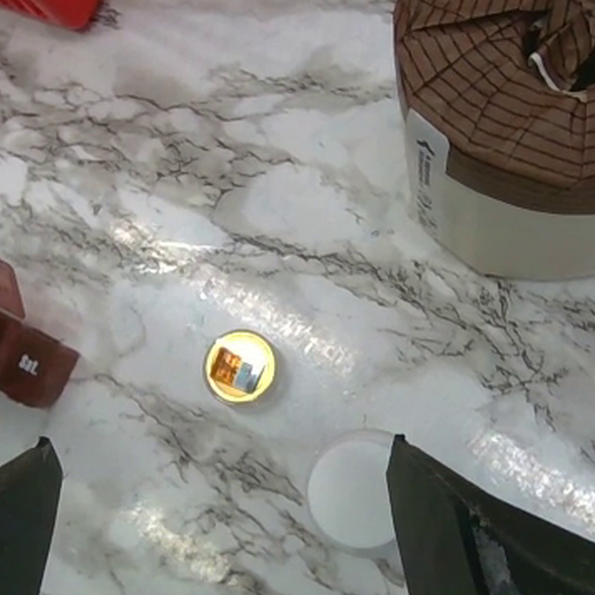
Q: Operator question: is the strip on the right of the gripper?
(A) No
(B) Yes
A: A
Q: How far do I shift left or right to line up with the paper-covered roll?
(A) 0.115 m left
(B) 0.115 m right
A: B
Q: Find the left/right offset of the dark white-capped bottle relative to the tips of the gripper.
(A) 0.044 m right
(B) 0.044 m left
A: A
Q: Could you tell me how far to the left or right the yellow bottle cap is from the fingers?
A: 0.003 m right
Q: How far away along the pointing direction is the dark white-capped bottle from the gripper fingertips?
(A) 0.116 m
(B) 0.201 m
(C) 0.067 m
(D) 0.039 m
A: D
